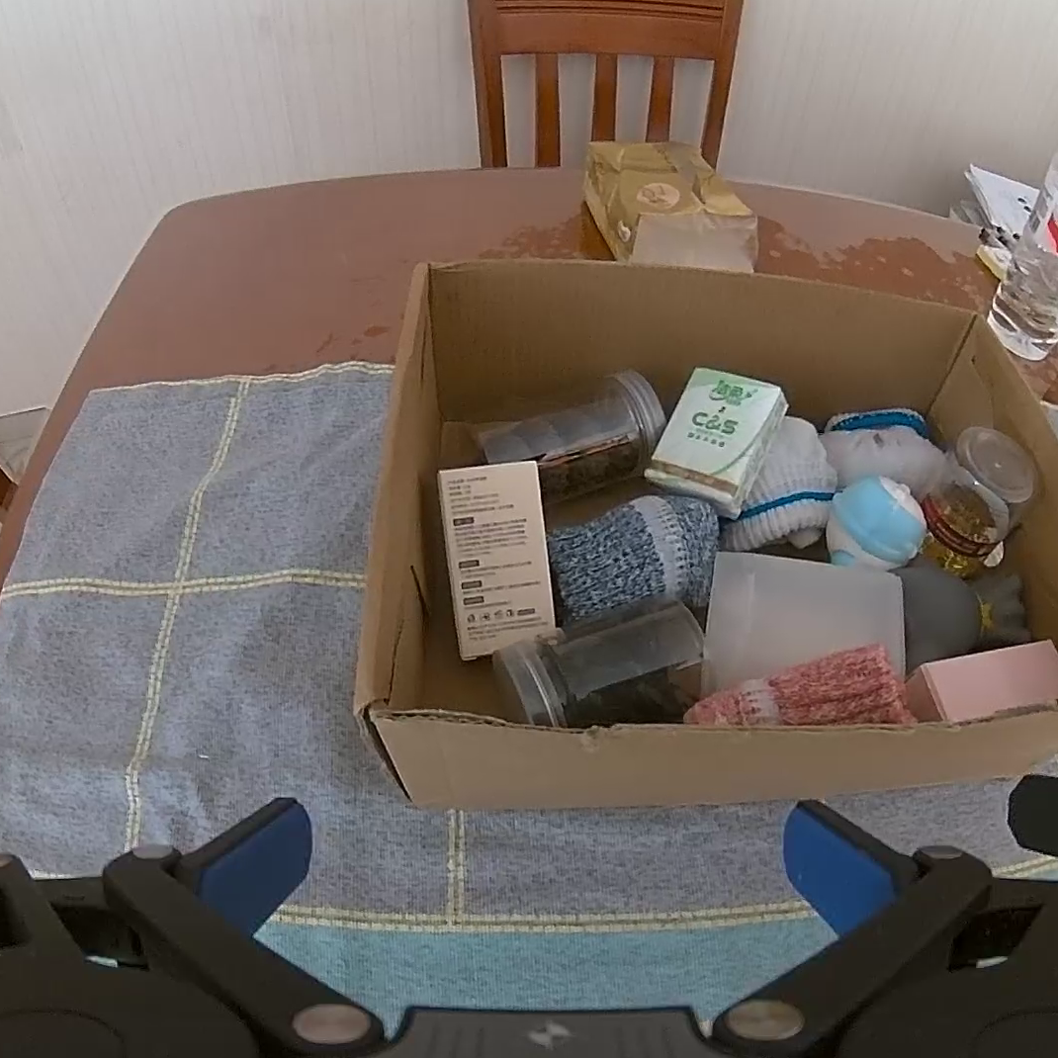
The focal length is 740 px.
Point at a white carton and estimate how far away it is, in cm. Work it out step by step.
Pixel: (497, 552)
Edges: (446, 566), (548, 553)
Apparent size = √((548 - 446)² + (566 - 553)²) = 103 px
Real size ≈ 4.1 cm
Distance = focal length · real size / apparent size = 740 · 4.1 / 103 = 29.5 cm
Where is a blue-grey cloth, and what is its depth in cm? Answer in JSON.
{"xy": [181, 581], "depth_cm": 33.1}
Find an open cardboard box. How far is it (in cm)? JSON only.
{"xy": [656, 752], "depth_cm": 21.4}
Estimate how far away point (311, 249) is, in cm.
47.6
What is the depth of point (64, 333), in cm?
113.6
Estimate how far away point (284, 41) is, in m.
0.74
